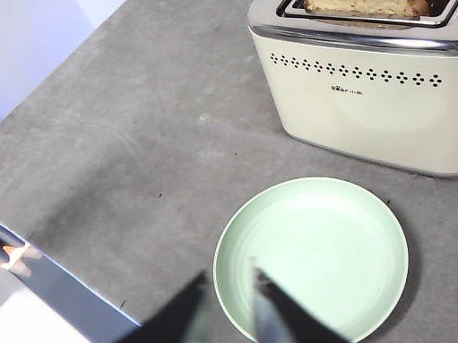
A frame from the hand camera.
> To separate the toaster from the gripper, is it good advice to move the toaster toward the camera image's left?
no
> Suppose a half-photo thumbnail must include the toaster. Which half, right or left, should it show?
right
